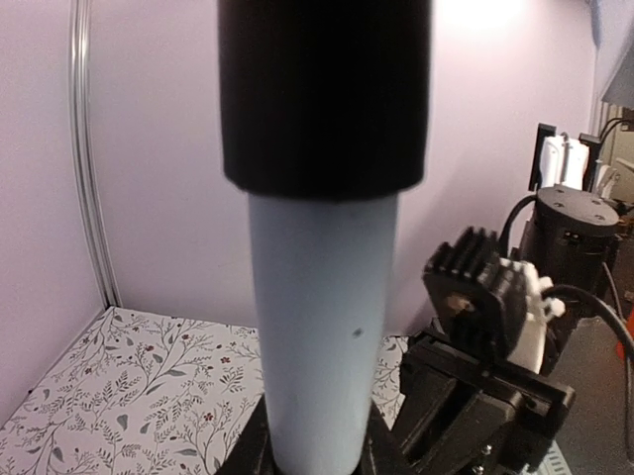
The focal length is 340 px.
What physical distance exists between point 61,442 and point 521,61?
0.97m

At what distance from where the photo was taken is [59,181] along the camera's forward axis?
1.696 ft

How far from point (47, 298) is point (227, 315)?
377 mm

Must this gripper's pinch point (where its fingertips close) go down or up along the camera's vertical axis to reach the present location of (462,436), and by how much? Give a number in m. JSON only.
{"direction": "down", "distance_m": 0.038}

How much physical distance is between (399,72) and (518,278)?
9.6 cm

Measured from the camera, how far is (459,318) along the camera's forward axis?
0.417 ft

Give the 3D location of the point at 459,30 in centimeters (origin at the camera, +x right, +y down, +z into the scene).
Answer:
(24.8, -34.8, 47.1)

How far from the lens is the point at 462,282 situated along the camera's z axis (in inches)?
4.19

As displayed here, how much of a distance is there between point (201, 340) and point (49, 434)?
0.33 m

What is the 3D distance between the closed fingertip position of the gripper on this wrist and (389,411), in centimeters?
43.8

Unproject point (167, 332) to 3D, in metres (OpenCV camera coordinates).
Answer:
(-0.288, 0.195, 0.605)

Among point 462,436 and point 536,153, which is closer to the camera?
point 462,436

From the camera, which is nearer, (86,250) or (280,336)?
(280,336)

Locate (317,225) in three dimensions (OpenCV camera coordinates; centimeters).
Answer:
(0.0, -0.1, 4.4)

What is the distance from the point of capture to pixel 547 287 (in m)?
0.16

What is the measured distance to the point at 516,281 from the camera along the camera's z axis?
0.334ft

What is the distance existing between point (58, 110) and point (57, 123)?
2.5 cm

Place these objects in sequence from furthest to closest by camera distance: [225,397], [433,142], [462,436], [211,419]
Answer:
[433,142] > [225,397] > [211,419] > [462,436]

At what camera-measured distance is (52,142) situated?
481 mm

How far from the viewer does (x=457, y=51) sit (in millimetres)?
486

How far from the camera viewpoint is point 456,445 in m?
0.12

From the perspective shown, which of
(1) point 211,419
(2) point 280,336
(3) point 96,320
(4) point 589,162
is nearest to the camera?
(2) point 280,336

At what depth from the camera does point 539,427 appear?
0.390 ft

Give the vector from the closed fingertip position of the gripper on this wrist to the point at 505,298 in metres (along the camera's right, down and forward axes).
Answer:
(0.063, -0.030, 0.005)

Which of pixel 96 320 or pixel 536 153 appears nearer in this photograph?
pixel 536 153

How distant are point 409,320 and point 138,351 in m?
0.55

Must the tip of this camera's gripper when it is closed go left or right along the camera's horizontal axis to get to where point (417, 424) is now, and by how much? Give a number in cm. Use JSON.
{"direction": "right", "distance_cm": 4.7}
